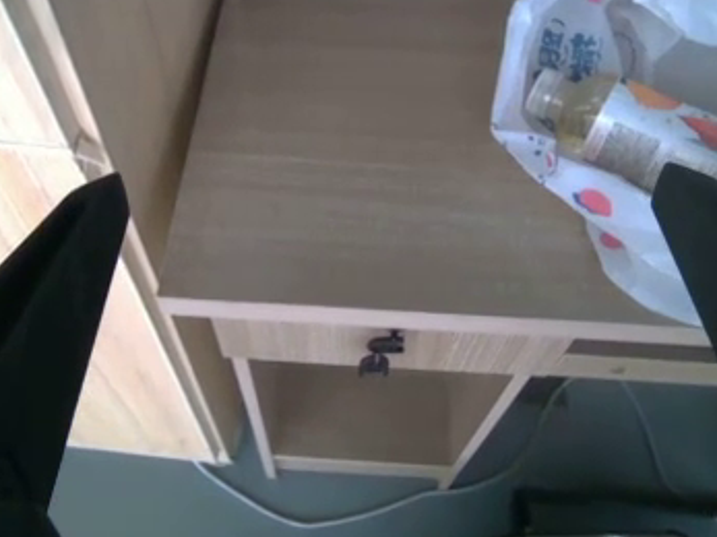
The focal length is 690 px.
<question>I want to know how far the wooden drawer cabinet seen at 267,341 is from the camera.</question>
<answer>Around 58.0 cm</answer>
